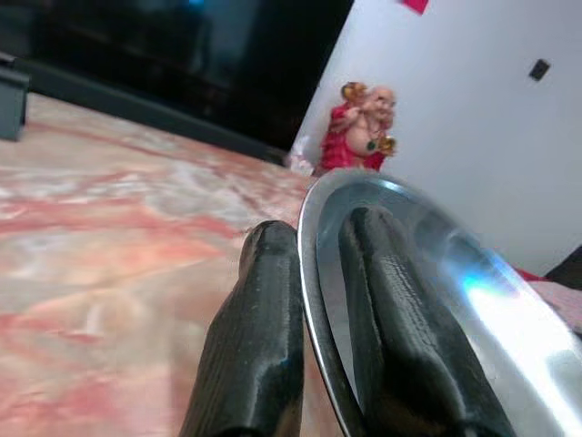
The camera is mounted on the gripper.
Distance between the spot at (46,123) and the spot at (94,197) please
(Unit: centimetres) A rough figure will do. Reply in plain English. A straight line from the spot at (46,123) to the spot at (94,197) would be 23 cm long.
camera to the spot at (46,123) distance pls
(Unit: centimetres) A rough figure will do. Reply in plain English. The distance between the lens and the spot at (46,123) is 56 cm.
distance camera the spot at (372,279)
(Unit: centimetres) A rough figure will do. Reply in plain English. The spot at (372,279) is at a depth of 7 cm.
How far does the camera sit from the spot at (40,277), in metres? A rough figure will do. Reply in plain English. Along the camera's viewing axis, the spot at (40,277) is 0.29 m out.
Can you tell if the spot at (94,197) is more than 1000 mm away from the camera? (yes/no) no
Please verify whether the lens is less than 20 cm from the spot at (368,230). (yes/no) yes
